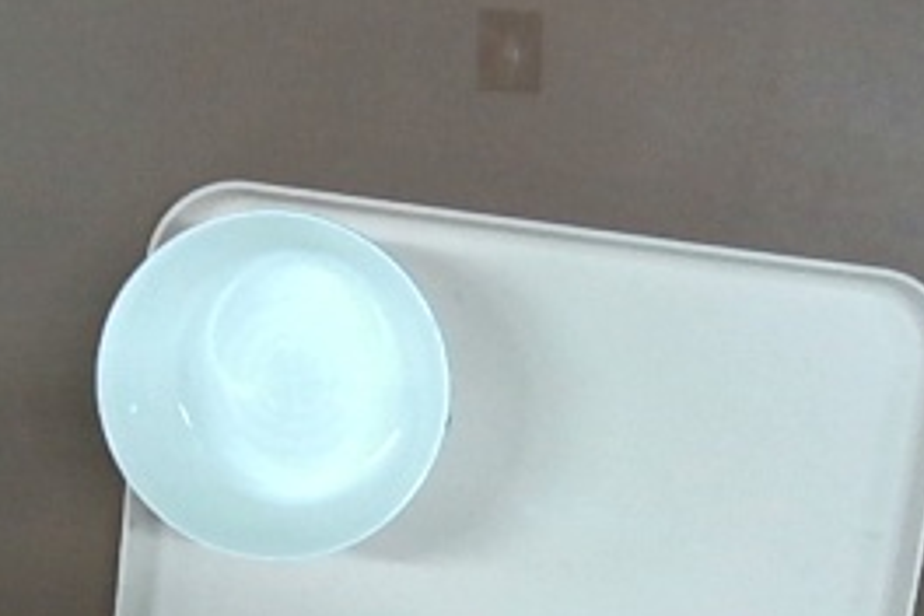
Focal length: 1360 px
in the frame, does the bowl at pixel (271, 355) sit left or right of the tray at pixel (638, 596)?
left
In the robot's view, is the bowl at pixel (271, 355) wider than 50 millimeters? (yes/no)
yes
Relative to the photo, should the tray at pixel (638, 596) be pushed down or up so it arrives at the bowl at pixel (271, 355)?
up
